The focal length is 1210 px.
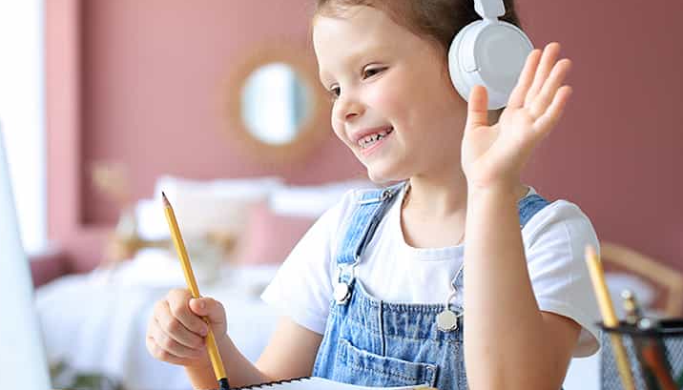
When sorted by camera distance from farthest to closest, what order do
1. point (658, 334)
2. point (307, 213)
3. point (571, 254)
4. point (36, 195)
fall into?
point (36, 195), point (307, 213), point (571, 254), point (658, 334)

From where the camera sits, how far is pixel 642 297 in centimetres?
498

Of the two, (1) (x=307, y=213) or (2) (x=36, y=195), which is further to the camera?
(2) (x=36, y=195)

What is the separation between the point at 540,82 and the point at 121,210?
17.7ft

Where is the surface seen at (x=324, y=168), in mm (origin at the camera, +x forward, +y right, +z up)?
(5971, -82, 132)

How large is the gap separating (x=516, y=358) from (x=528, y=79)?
234mm

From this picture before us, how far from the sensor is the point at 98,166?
6.23 metres

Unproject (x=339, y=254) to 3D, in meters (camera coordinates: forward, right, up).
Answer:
(1.48, 0.00, -0.07)

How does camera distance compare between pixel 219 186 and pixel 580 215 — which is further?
pixel 219 186

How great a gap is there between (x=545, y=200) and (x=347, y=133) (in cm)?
23

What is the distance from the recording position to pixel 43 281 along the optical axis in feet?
18.3

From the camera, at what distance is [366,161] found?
4.34 feet

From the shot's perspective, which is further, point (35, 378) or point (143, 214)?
point (143, 214)

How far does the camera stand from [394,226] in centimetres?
145

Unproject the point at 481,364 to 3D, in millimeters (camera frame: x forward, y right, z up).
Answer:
(1012, 116, -141)

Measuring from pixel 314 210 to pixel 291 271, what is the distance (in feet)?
12.4

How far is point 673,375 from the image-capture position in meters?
0.77

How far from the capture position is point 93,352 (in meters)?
3.85

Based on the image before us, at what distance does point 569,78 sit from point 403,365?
181 inches

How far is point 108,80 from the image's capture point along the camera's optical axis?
20.5 ft

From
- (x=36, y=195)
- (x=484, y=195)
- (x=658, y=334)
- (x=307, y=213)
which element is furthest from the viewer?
(x=36, y=195)

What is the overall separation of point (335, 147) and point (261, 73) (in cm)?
54

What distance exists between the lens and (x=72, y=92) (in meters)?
6.14
